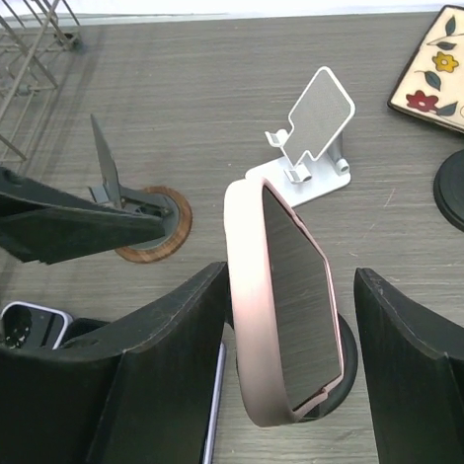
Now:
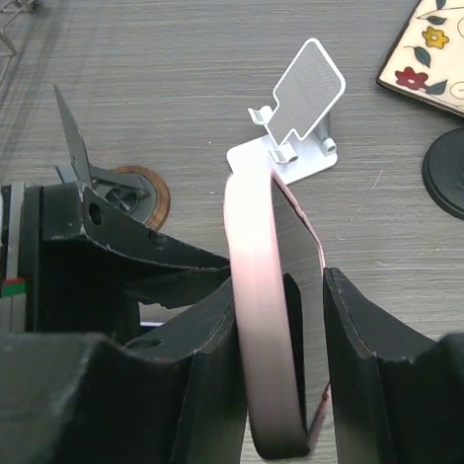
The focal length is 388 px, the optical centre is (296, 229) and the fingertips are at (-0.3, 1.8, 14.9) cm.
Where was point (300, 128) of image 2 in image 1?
[313, 150]
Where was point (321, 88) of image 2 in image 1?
[332, 112]
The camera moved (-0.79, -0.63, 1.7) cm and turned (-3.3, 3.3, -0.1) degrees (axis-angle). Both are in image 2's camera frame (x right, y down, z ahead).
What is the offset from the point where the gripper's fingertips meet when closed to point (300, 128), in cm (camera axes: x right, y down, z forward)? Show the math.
Match in image 1: (313, 150)
Lens distortion: small
Without the rotation = (313, 150) rotated by (3.3, -3.3, 0.1) degrees = (291, 127)
Shift in x = 291 - 300 = -9 px, too small to triangulate
Depth ~ 34.6 cm
Right of the camera = (x - centre x) * depth / focal length = (300 - 296) * 34.6 / 388 = 0.4 cm
Down from the camera = (y - centre y) * depth / focal length = (128 - 229) * 34.6 / 388 = -9.0 cm
Offset = (right, down, depth) - fingertips = (0.4, -9.0, 34.6) - (-0.3, 1.8, 14.9) = (0.7, -10.8, 19.7) cm
Would the fingertips close on that exact spot? no
